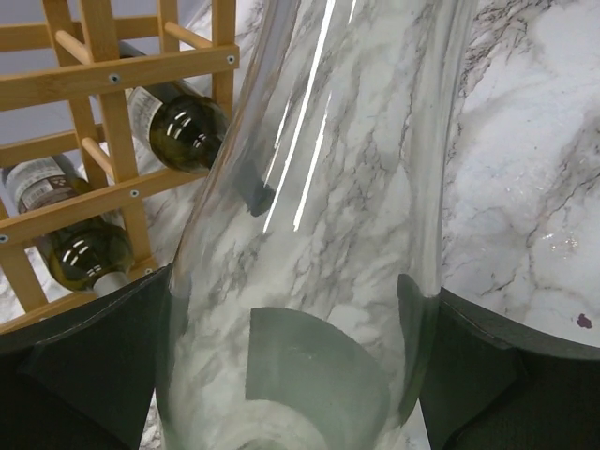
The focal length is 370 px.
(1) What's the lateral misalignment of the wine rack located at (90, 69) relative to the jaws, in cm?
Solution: Probably 14.5 centimetres left.
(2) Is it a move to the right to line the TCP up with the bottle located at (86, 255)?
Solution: no
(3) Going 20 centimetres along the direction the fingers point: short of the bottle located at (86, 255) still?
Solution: no
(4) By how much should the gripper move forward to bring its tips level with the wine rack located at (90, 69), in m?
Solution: 0.173 metres or so.
